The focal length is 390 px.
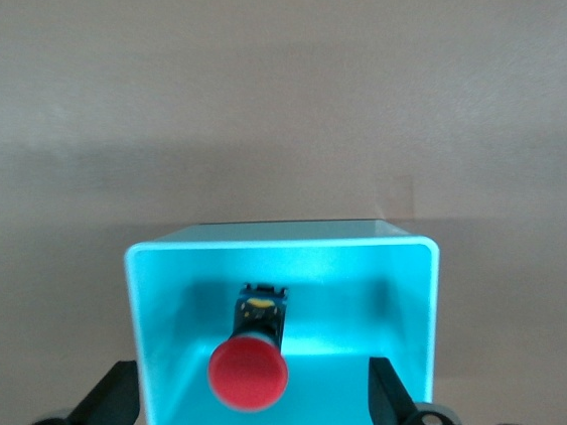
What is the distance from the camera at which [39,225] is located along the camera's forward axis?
25.2 centimetres

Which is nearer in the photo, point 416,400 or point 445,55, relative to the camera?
point 416,400

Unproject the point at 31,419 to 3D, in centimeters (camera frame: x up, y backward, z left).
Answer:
(-15.4, -28.3, 18.7)

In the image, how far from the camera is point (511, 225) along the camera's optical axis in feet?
0.789

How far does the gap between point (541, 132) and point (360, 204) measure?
0.370ft

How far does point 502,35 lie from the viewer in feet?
0.721

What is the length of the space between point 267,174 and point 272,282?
70 mm

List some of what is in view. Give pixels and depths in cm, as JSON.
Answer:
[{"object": "cyan tray", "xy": [418, 322], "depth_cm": 19.5}]

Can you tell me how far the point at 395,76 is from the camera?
0.226m

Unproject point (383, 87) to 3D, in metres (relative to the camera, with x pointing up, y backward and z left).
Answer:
(0.073, -0.227, -0.058)

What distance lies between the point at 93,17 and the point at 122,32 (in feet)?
0.061

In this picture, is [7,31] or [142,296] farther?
[7,31]

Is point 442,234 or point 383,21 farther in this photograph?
point 442,234

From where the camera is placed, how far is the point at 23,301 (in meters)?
0.264

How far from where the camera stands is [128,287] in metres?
0.258

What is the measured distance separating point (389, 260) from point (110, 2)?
22.4 centimetres

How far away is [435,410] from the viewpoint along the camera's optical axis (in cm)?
11.0

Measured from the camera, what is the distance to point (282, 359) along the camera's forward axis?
183mm
